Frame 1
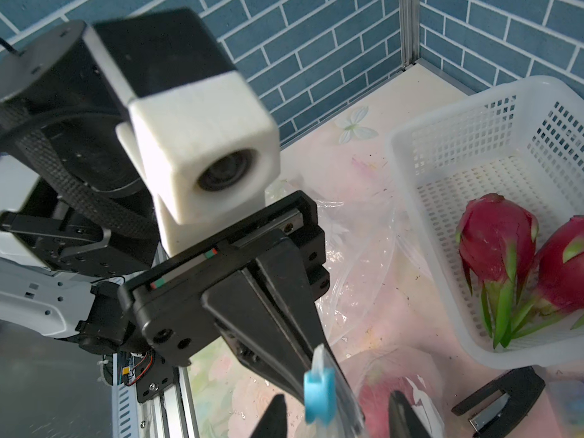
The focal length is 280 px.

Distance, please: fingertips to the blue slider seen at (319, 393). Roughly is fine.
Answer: Distance is 1 cm.
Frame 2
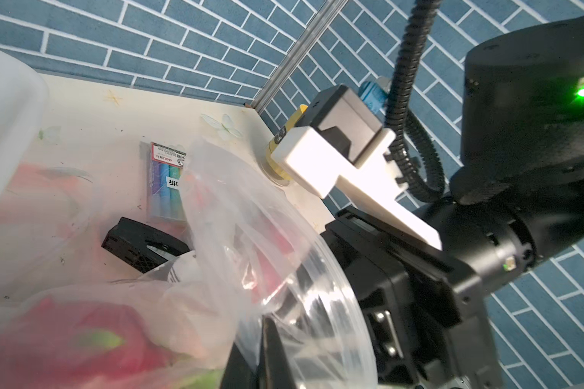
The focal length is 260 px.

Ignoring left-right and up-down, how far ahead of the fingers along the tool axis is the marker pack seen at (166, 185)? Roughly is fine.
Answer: Approximately 27 cm.
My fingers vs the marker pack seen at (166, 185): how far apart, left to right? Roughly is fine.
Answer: Best guess: 13 cm left.
